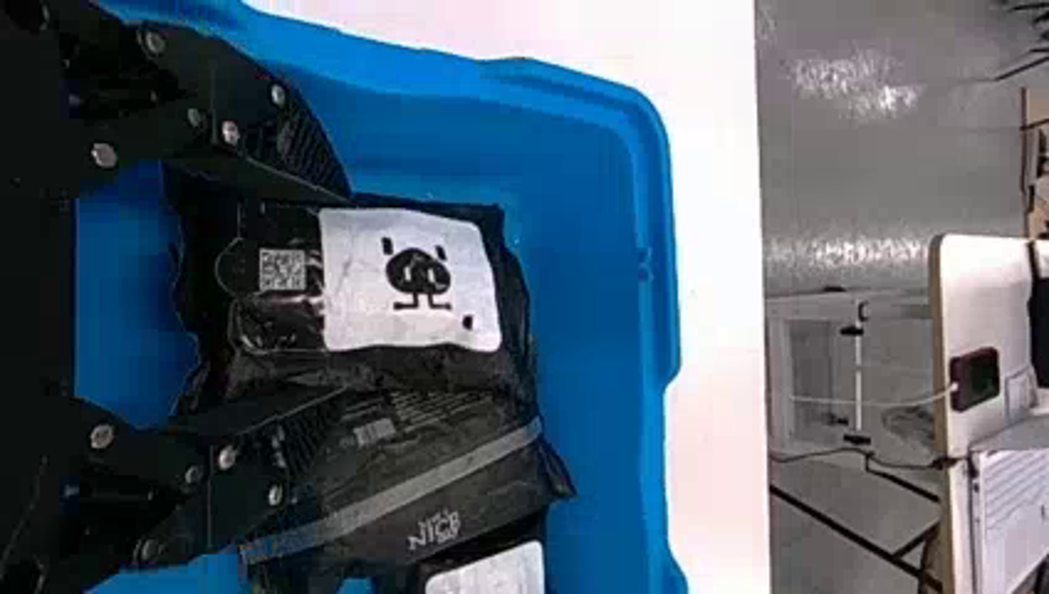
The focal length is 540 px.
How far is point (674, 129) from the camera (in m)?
0.337
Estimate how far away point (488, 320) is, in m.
0.209
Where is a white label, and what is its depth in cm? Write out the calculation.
Pixel: (409, 280)
Opposite edges: (410, 211), (410, 345)
Span in pixels = 345 − 211 = 134 px
Actual span ≈ 4.9 cm
Depth = focal length × actual span / span in pixels = 540 × 4.9 / 134 = 19.7 cm
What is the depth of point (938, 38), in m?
2.552
